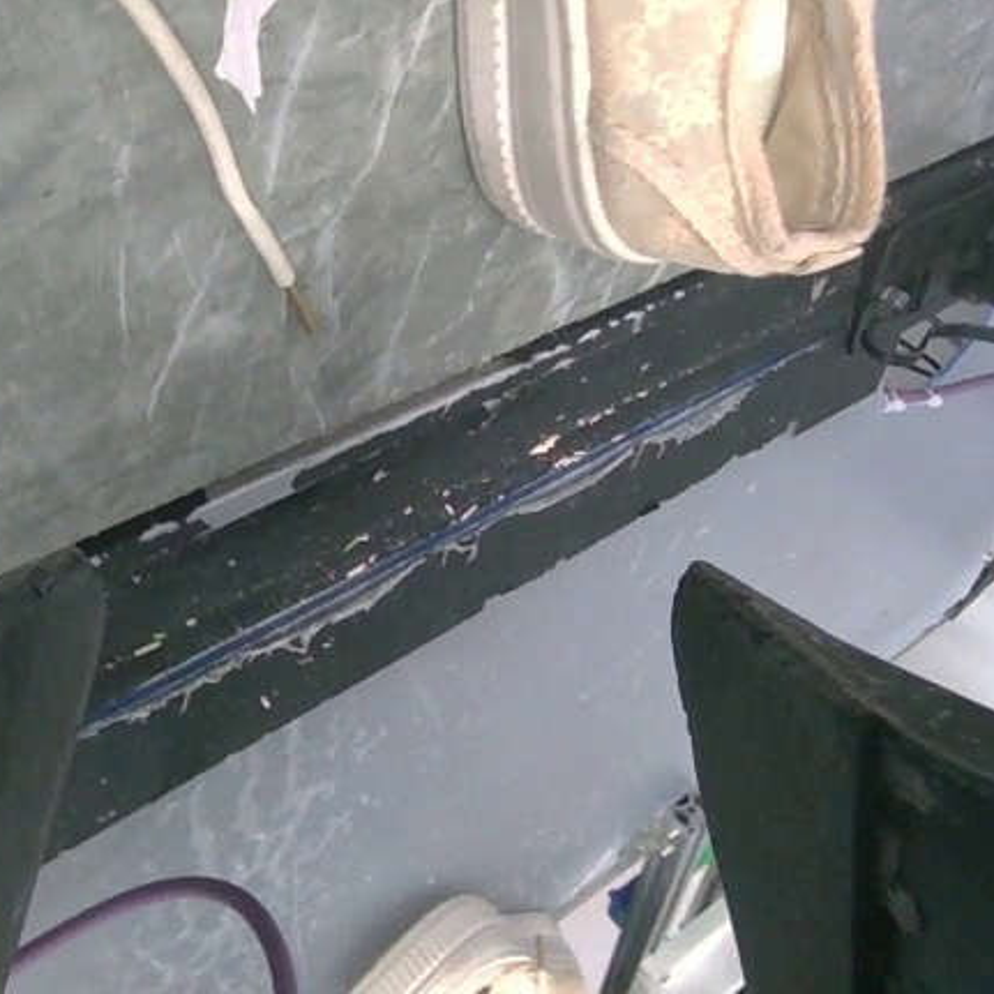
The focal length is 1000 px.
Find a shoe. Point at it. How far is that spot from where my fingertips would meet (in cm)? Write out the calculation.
Where the fingertips would meet: pixel (383, 564), depth ≈ 14.9 cm
Shoe: pixel (667, 3), depth ≈ 19.5 cm
Ahead = object depth - fingertip depth = 19.5 - 14.9 = 4.6 cm
Right of the fingertips ≈ 5.4 cm
Down from the fingertips ≈ -10.5 cm
Straight-line distance = sqrt(ahead^2 + right^2 + down^2) = sqrt(4.6^2 + 5.4^2 + (-10.5)^2) = 12.7 cm
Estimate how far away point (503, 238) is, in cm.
29.3
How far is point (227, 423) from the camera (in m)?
0.272
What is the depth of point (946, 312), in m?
0.477
